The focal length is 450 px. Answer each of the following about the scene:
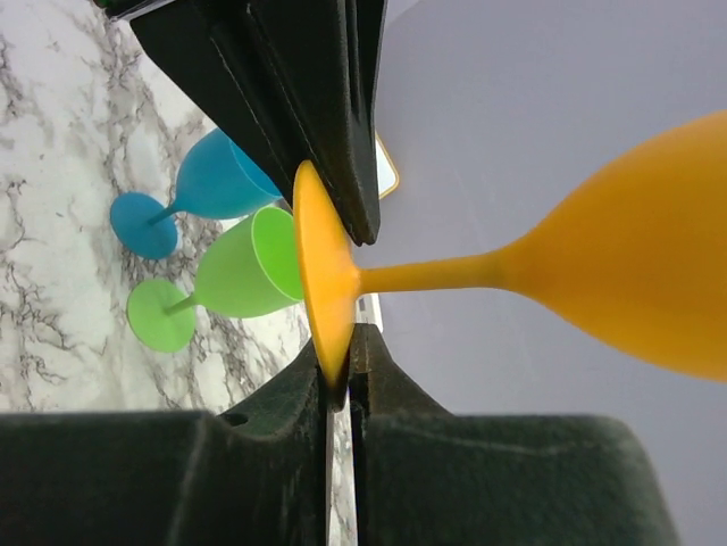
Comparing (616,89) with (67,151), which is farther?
(616,89)

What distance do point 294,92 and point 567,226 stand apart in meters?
0.080

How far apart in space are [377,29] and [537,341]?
629 millimetres

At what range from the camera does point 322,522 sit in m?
0.069

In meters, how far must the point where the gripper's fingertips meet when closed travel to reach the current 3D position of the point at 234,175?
0.253

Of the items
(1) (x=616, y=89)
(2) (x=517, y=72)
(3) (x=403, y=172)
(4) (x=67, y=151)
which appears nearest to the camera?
(4) (x=67, y=151)

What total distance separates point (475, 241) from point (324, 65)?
25.63 inches

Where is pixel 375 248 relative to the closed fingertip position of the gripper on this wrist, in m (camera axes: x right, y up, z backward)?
(0.024, 0.066, -0.661)

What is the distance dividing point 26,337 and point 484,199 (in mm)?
614

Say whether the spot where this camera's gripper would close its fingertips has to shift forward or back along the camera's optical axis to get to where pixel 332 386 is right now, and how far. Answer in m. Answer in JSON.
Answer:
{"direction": "back", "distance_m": 0.058}

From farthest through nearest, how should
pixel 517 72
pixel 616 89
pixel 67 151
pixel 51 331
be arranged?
1. pixel 517 72
2. pixel 616 89
3. pixel 67 151
4. pixel 51 331

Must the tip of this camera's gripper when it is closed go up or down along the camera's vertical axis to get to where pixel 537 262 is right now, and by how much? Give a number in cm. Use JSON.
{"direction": "up", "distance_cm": 2.2}

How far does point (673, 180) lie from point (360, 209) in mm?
79

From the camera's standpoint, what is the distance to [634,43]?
61.3cm

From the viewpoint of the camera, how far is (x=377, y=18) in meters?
0.142

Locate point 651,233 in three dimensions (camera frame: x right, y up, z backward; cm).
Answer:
(6.9, 1.0, -10.7)

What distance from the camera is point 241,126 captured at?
0.120 metres

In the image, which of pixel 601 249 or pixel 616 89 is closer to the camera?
pixel 601 249

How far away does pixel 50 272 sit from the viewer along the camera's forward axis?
36.2 centimetres

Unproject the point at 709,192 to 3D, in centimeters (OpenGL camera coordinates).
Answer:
(7.7, 1.8, -9.9)

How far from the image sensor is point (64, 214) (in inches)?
15.35

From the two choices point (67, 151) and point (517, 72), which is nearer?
point (67, 151)

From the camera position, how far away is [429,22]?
753mm

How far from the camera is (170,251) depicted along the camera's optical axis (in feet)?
1.549

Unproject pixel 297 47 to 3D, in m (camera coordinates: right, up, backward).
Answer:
(-0.016, 0.052, -0.102)

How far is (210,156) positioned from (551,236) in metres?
0.311

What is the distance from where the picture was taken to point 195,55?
0.357ft
